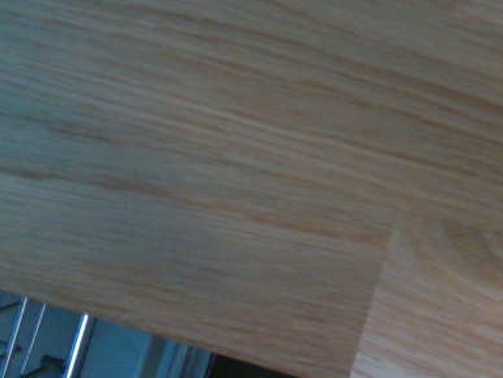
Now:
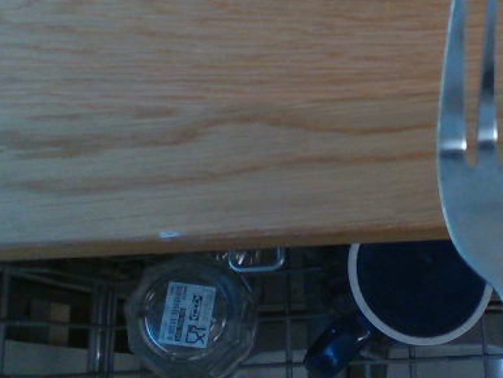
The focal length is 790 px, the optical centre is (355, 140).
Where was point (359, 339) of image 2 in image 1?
out of view
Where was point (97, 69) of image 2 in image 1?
out of view
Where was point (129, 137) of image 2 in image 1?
out of view
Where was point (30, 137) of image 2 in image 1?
out of view
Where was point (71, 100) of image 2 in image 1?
out of view
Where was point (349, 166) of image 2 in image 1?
out of view
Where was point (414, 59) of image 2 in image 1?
out of view
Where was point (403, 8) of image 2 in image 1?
out of view
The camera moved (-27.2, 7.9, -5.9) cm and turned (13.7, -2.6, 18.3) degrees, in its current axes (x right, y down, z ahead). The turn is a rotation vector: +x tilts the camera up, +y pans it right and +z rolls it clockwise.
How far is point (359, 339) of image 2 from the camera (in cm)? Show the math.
Same point in image 1: out of view, so can't triangulate
Depth by eye ≈ 44.1 cm
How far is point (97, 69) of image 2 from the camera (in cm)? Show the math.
Same point in image 1: out of view, so can't triangulate
Depth by eye ≈ 31.5 cm
